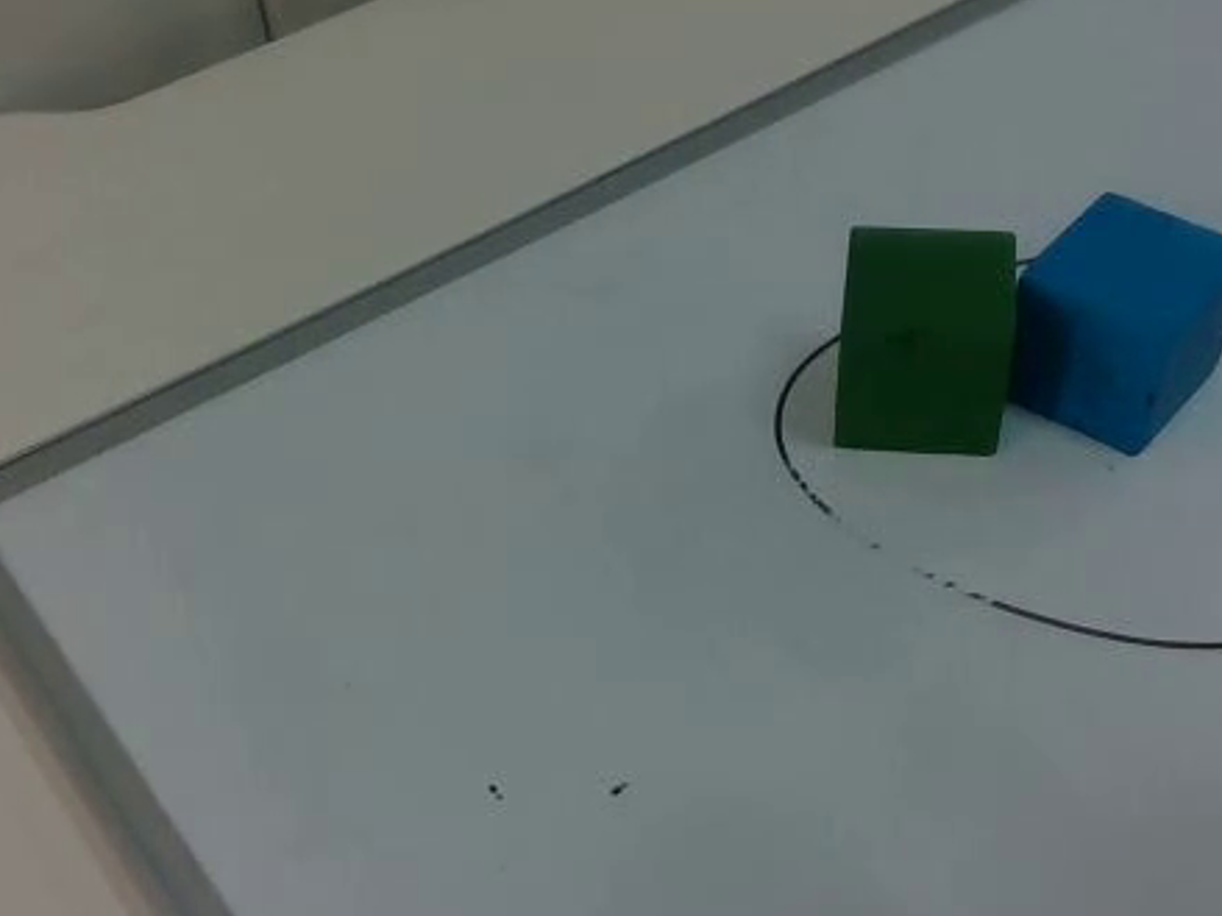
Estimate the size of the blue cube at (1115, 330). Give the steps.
True span ≈ 6.8 cm
Endpoints: (1079, 429), (1160, 212)
Apparent span = √((1160 - 1079)² + (429 - 212)²) = 232 px
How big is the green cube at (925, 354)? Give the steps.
True span ≈ 6.5 cm
Endpoints: (920, 449), (932, 232)
Apparent span = √((932 - 920)² + (449 - 232)²) = 217 px
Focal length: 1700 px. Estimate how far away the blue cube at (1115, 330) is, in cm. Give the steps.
Distance = focal length × true span / apparent span = 1700 × 6.8 / 232 = 49.8 cm
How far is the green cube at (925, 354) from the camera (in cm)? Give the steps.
Distance = focal length × true span / apparent span = 1700 × 6.5 / 217 = 50.9 cm
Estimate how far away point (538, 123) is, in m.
0.671
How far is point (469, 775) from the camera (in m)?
0.468
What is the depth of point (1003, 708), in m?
0.469
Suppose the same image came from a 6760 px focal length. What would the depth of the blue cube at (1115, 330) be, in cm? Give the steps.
Distance = focal length × true span / apparent span = 6760 × 6.8 / 232 = 198.1 cm
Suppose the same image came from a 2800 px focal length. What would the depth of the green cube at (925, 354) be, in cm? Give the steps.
Distance = focal length × true span / apparent span = 2800 × 6.5 / 217 = 83.9 cm
